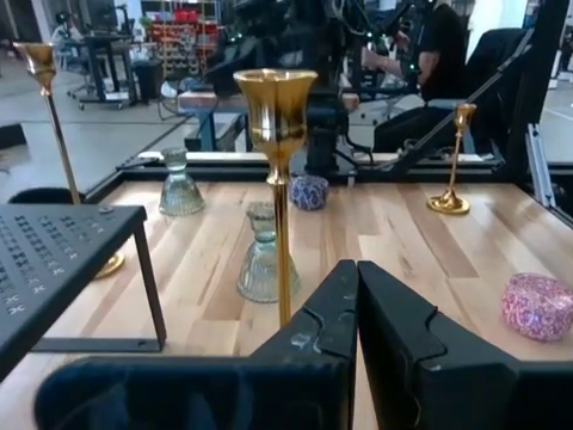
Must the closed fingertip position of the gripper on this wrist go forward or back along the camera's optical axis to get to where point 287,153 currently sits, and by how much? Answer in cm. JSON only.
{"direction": "forward", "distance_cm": 6.0}

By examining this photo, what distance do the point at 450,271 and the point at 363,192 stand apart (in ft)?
0.850

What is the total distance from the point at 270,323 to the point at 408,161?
1.491ft

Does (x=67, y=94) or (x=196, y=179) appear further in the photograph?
(x=67, y=94)

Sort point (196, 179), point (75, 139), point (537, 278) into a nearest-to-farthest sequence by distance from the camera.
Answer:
point (537, 278) → point (196, 179) → point (75, 139)

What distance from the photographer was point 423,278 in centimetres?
43.3

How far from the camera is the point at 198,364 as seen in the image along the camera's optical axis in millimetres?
36

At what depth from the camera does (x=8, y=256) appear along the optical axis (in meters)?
0.238

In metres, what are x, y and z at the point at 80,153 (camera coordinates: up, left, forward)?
(0.537, 1.787, 3.543)

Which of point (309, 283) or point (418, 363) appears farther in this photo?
point (309, 283)

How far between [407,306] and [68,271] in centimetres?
20.5

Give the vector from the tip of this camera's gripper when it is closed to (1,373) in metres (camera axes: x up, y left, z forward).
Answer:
(-0.045, 0.137, 0.061)

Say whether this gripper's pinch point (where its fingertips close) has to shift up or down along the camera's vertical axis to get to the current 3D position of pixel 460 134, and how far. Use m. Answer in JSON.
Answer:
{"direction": "up", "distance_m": 0.140}

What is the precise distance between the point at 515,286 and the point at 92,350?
38.9 cm

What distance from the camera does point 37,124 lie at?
4284 millimetres

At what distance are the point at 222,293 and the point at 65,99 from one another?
5.634 metres

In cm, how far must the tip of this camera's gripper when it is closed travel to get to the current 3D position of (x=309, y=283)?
33.1

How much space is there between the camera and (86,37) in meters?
4.624

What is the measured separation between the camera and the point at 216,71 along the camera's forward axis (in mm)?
453

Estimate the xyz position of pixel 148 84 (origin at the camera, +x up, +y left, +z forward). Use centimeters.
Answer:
(164.1, 171.4, 502.5)

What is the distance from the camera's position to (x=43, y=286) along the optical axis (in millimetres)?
209

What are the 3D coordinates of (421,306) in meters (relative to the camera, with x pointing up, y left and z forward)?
(-0.018, -0.027, 0.074)

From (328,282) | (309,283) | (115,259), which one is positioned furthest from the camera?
(115,259)

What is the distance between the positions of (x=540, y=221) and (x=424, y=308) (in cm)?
60.1

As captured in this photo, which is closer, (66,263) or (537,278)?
(66,263)

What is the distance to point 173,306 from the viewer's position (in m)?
0.407

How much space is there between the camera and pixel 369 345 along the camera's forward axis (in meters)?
0.086
